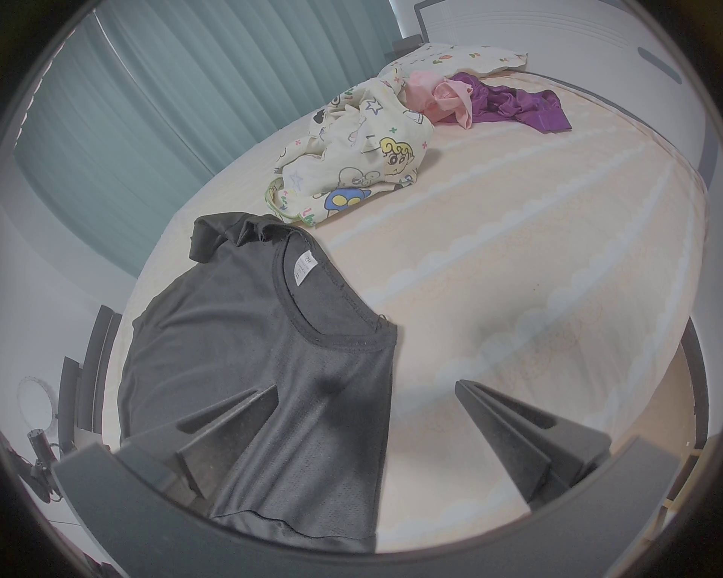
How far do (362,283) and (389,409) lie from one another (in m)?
0.092

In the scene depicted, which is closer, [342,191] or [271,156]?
[342,191]

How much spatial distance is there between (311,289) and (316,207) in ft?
0.283

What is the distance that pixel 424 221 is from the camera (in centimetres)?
16.3

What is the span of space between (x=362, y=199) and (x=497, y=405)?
0.201 meters

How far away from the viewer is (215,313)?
204 millimetres

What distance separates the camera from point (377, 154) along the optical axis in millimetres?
158

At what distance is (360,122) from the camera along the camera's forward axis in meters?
0.156

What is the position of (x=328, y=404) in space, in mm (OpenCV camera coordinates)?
(-21, 74, 114)

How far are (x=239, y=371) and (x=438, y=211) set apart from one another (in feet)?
0.761

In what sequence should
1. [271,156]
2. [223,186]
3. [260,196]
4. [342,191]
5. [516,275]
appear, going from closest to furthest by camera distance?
[516,275], [342,191], [260,196], [271,156], [223,186]

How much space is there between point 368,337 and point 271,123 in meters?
1.625

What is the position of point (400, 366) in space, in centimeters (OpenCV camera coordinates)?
(2.4, 4.7, 11.5)

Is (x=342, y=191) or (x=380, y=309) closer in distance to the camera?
(x=380, y=309)

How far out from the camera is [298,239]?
20.7 cm

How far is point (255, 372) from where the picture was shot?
0.145 meters

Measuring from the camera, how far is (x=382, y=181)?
0.617 ft

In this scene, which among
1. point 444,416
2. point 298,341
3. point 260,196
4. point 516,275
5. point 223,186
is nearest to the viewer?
point 444,416

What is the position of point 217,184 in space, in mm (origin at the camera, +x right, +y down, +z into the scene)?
(-612, -447, 656)

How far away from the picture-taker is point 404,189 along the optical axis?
0.194 metres

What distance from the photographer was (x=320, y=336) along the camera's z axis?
142 mm

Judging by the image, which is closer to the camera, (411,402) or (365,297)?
(411,402)

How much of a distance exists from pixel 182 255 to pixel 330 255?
46.7 centimetres
